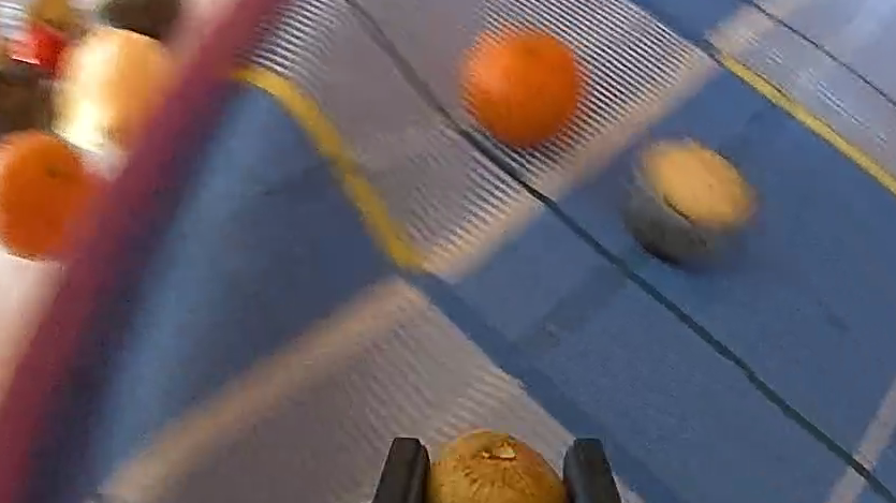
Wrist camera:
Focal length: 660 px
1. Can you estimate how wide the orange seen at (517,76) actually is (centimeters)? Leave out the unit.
3.9
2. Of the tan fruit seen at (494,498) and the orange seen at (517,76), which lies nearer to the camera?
tan fruit
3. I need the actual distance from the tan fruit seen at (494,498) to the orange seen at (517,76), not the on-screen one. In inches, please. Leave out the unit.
5.5
